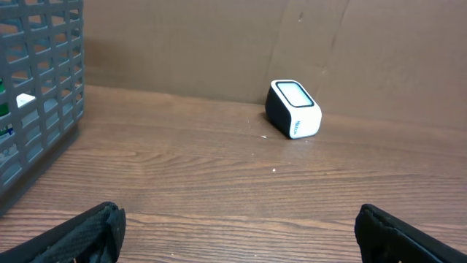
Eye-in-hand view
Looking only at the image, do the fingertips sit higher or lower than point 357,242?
Higher
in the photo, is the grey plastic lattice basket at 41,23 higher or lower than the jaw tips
Higher
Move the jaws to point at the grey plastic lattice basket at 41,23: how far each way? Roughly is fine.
Left 20 cm and up 7 cm
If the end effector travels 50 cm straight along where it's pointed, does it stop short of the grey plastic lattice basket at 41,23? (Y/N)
N
